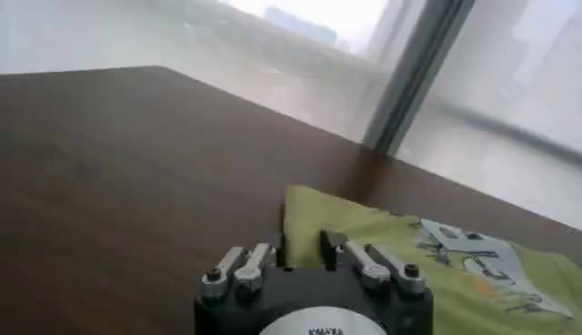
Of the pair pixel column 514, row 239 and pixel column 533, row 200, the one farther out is pixel column 533, row 200.
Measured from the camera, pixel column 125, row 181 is 24.6 cm away.
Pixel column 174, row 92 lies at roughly 51.6 cm from the camera.
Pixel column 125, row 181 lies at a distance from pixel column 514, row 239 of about 49.2 cm.
